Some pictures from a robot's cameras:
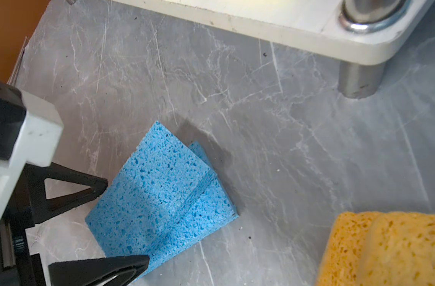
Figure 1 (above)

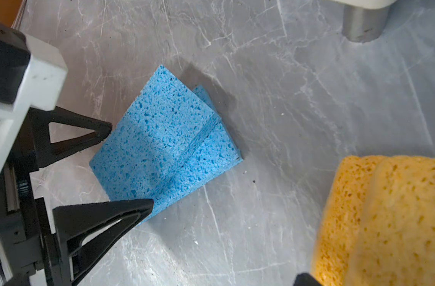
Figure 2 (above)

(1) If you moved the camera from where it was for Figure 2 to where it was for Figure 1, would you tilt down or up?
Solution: Up.
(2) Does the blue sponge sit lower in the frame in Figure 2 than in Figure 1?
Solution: No.
